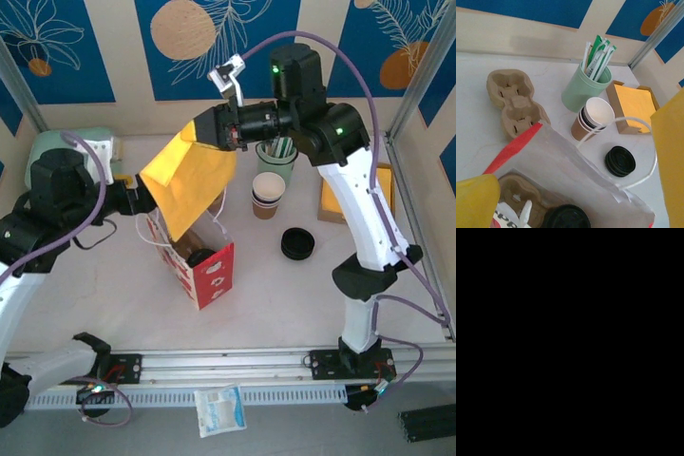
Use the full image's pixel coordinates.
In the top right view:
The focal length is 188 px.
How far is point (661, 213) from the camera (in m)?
0.572
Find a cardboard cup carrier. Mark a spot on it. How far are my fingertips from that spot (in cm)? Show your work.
Where the fingertips would meet: pixel (591, 183), depth: about 9.4 cm
Cardboard cup carrier: pixel (515, 101), depth: about 45.7 cm
Forward = object depth - fingertip depth = 45.7 - 9.4 = 36.3 cm
Right of the fingertips: about -18.2 cm
Down from the fingertips: about -6.4 cm
Straight-line distance = sqrt(forward^2 + right^2 + down^2) = sqrt(36.3^2 + (-18.2)^2 + (-6.4)^2) = 41.1 cm
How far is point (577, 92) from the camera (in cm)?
56.1
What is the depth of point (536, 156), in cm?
33.4
